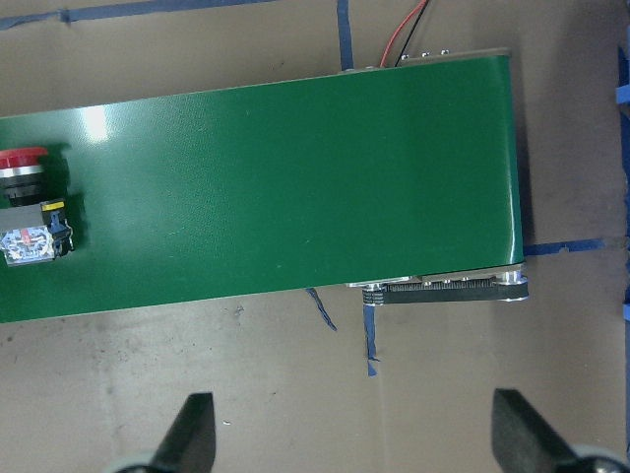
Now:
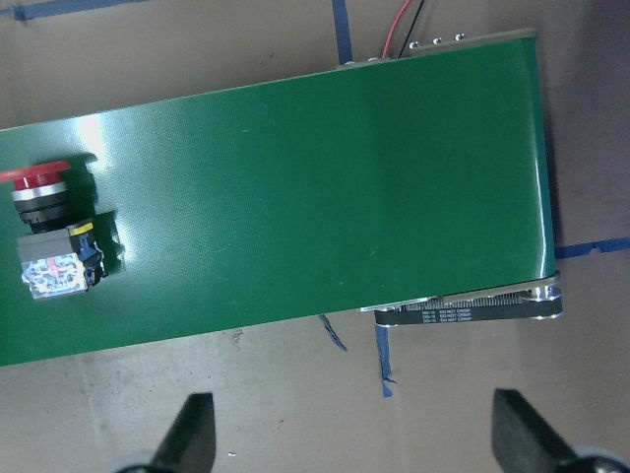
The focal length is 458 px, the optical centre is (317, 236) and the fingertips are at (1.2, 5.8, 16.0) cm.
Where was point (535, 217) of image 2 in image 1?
[506, 211]
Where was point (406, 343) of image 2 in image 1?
[390, 324]
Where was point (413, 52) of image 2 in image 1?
[404, 63]
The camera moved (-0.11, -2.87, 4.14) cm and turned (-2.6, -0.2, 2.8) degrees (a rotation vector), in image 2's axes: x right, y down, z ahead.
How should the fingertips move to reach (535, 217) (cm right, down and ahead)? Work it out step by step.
In image 1: (506, 211)
Lens distortion: small
Corrected for the turn = (506, 211) rotated by (2.6, 0.2, -2.8) degrees = (507, 181)
Disparity in y = 181 − 217 = -36 px
Pixels from centre = 181 − 236 = -55 px
Depth = (focal length × move down − pixels from centre × move ahead) ÷ disparity = (458 × (-2.87) − (-55) × 4.14) ÷ (-36) = (-1314.46 − (-227.7)) ÷ (-36) = -1086.76 ÷ (-36) = 30.2 cm
Right of the camera = (x − centre x) × depth ÷ focal length = (535 − 317) × 30.2 ÷ 458 = 14.4 cm
Down from the camera = (y − centre y) × depth ÷ focal length = (217 − 236) × 30.2 ÷ 458 = -1.3 cm
From the fingertips = (right, down, depth) − fingertips = (14.4, -1.3, 30.2) − (1.2, 5.8, 16.0) = (13.2, -7.1, 14.2) cm
Between the fingers? no
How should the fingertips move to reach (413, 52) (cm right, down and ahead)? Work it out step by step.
In image 1: (404, 63)
Lens distortion: small
Corrected for the turn = (404, 63) rotated by (2.6, 0.2, -2.8) degrees = (398, 35)
Disparity in y = 35 − 52 = -17 px
Pixels from centre = 35 − 236 = -201 px
Depth = (focal length × move down − pixels from centre × move ahead) ÷ disparity = (458 × (-2.87) − (-201) × 4.14) ÷ (-17) = (-1314.46 − (-832.14)) ÷ (-17) = -482.32 ÷ (-17) = 28.4 cm
Right of the camera = (x − centre x) × depth ÷ focal length = (413 − 317) × 28.4 ÷ 458 = 6.0 cm
Down from the camera = (y − centre y) × depth ÷ focal length = (52 − 236) × 28.4 ÷ 458 = -11.4 cm
From the fingertips = (right, down, depth) − fingertips = (6.0, -11.4, 28.4) − (1.2, 5.8, 16.0) = (4.8, -17.2, 12.4) cm
Between the fingers? no
